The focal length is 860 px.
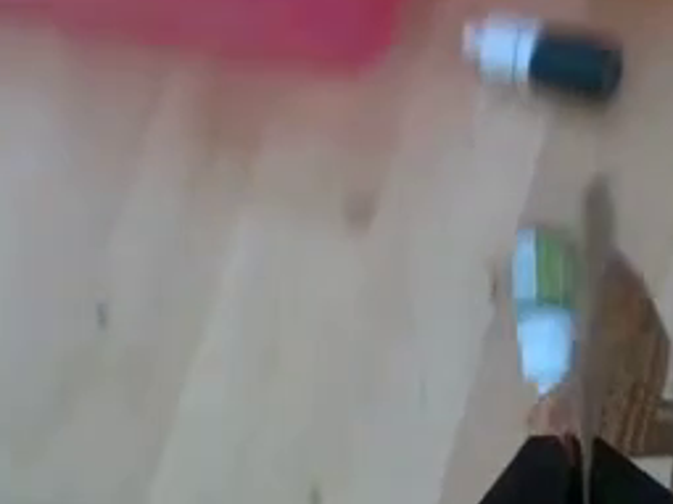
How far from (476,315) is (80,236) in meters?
0.149

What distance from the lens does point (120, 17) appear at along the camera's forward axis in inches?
12.45

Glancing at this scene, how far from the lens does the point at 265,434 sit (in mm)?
275

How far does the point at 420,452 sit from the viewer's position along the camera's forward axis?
0.828 feet

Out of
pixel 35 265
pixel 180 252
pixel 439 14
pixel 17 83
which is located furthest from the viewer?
pixel 17 83

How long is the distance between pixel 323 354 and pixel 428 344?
0.035 metres

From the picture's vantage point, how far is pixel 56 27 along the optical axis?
0.348 m

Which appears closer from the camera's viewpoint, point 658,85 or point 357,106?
point 658,85

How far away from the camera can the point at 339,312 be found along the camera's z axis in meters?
0.274

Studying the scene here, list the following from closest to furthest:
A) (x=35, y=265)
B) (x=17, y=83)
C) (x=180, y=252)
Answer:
(x=180, y=252), (x=35, y=265), (x=17, y=83)

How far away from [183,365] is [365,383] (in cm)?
6.5

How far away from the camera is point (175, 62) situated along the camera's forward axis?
0.322 metres

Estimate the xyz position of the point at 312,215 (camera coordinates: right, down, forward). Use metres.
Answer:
(-0.007, -0.012, 0.286)

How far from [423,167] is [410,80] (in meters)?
0.031

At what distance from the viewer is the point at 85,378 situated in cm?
30.8

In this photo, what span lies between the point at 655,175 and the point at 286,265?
12.0 centimetres

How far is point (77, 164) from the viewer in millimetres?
330

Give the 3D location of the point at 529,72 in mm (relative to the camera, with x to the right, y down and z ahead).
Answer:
(58, -53, 253)

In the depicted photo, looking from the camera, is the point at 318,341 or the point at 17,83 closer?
the point at 318,341

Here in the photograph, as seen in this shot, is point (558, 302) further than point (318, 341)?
No

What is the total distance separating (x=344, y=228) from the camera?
0.280 meters

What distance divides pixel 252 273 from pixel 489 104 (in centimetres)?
9.5

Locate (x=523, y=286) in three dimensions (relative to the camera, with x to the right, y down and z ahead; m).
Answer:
(0.052, 0.009, 0.234)
